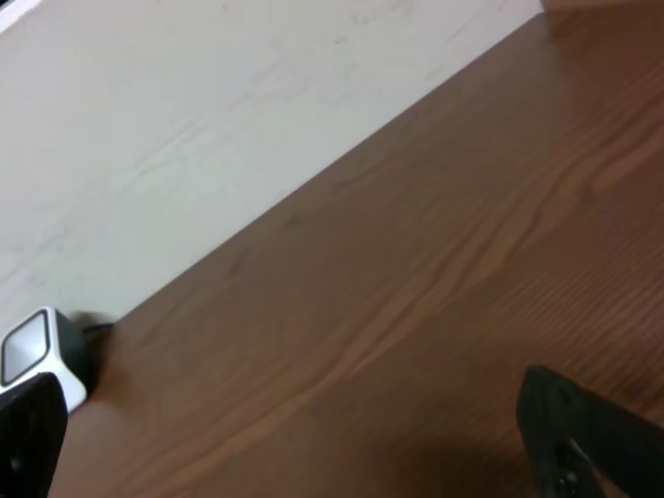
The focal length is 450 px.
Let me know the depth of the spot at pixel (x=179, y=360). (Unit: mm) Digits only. 450
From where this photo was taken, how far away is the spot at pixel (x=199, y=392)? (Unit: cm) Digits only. 39.4
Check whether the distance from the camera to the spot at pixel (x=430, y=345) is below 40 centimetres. Yes
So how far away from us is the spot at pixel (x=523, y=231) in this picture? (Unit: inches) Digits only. 13.6
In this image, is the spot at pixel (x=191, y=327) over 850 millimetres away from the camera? No
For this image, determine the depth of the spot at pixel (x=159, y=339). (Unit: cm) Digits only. 50.3
